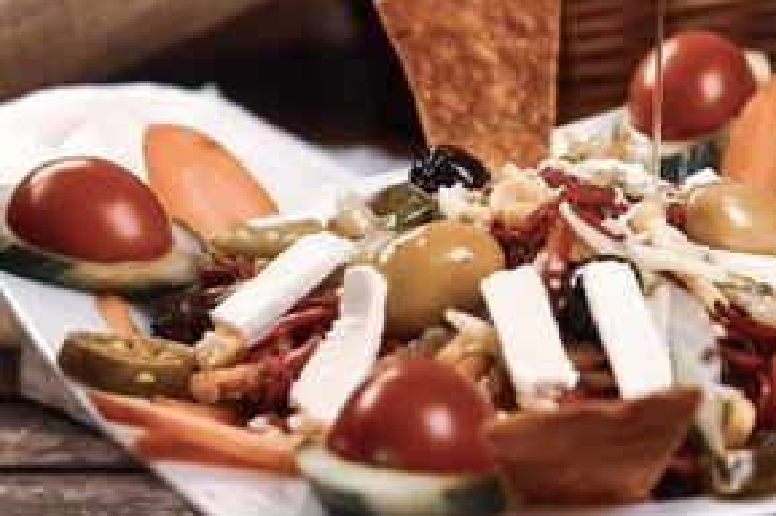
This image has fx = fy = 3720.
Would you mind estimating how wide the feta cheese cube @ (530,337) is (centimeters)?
around 1.1 cm
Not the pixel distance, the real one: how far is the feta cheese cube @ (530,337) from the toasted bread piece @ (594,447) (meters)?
around 0.059 m
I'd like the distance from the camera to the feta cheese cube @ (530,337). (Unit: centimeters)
around 68.4 cm
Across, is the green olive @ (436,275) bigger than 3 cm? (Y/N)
N
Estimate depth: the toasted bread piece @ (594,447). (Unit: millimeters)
around 627 mm
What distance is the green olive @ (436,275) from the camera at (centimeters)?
around 71.2 cm
